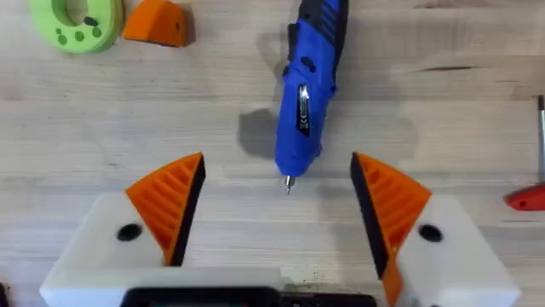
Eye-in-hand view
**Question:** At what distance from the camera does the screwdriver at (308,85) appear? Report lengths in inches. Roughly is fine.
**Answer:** 12 in

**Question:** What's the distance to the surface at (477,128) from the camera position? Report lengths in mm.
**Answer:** 337 mm

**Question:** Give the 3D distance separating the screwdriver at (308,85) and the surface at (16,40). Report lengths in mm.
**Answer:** 321 mm

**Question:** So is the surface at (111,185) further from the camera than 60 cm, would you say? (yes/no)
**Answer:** no

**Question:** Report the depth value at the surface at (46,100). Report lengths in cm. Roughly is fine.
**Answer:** 35 cm

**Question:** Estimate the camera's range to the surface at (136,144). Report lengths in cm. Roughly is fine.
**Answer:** 36 cm

